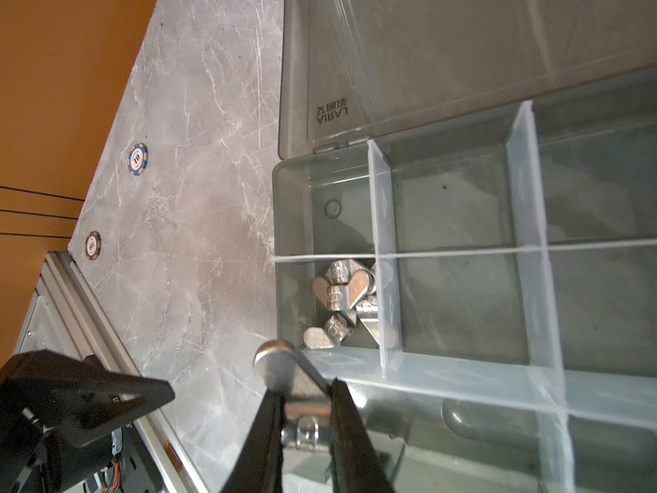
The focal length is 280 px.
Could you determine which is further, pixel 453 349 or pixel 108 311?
pixel 108 311

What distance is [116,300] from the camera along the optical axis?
353 mm

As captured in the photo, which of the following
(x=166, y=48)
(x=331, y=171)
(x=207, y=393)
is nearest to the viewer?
(x=331, y=171)

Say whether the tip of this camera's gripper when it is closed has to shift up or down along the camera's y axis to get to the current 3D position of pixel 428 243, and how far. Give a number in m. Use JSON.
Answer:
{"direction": "up", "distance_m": 0.051}

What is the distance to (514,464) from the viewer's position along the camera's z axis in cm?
17.7

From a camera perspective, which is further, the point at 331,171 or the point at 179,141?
the point at 179,141

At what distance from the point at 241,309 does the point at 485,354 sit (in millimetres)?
202

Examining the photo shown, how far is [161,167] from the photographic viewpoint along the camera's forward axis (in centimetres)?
32.5

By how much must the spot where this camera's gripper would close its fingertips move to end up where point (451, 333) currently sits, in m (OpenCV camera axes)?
(0.089, 0.006, 0.096)

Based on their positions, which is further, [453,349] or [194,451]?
[194,451]

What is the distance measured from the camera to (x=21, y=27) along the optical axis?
28.9 centimetres

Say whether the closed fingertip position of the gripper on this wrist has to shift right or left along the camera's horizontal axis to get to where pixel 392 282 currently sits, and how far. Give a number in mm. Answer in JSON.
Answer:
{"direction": "right", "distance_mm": 50}

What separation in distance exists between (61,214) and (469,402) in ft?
2.000

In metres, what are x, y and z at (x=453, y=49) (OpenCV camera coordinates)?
(0.086, -0.129, 0.197)

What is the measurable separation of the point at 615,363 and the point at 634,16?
17.6 cm

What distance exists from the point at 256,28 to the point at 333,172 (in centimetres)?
18.0

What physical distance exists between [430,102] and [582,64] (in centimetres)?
8.1

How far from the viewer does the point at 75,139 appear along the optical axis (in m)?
0.385

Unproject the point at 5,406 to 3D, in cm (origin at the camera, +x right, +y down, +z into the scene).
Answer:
(-17.1, 7.9, 13.4)

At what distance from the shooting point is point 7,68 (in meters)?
0.299

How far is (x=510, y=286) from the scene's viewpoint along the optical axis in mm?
179

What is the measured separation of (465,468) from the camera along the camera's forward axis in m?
0.184

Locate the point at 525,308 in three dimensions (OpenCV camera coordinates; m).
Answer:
(0.114, 0.033, 0.173)

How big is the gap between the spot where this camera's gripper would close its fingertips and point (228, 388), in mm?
212

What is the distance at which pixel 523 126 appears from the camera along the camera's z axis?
0.136 m

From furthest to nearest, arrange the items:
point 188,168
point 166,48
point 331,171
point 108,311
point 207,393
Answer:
point 108,311 → point 166,48 → point 188,168 → point 207,393 → point 331,171

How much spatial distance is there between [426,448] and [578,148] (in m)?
0.198
